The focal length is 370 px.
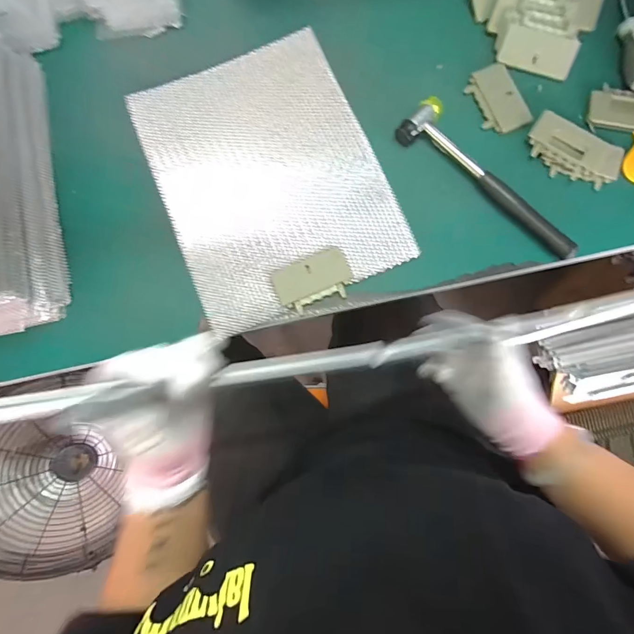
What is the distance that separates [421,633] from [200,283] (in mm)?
409

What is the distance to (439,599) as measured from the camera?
1.128 feet

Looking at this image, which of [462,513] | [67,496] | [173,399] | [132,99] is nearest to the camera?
[173,399]

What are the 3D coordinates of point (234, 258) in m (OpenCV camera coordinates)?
(-0.094, -0.068, 0.434)

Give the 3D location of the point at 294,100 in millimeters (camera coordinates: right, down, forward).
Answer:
(-26, -266, 452)

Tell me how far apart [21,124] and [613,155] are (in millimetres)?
682

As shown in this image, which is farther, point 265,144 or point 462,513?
point 265,144

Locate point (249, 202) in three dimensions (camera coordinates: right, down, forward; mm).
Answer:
(-78, -137, 443)

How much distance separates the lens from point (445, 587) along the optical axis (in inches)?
13.60

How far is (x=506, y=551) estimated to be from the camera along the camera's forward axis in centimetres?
31.9

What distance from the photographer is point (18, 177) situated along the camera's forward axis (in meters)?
0.430

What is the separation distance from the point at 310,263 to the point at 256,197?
11.8 cm

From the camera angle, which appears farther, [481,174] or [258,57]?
[258,57]

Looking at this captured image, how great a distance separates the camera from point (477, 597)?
32.6cm

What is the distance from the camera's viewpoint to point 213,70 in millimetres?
478

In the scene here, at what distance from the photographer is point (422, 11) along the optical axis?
1.532 feet

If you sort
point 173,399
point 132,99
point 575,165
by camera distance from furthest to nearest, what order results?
point 132,99
point 575,165
point 173,399

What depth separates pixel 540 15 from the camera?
0.416 m

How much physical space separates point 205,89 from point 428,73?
28.1 centimetres

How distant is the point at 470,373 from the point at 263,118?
385 millimetres

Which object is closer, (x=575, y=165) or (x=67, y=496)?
(x=575, y=165)

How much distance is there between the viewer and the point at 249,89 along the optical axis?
0.462 metres

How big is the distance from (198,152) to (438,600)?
1.764 feet
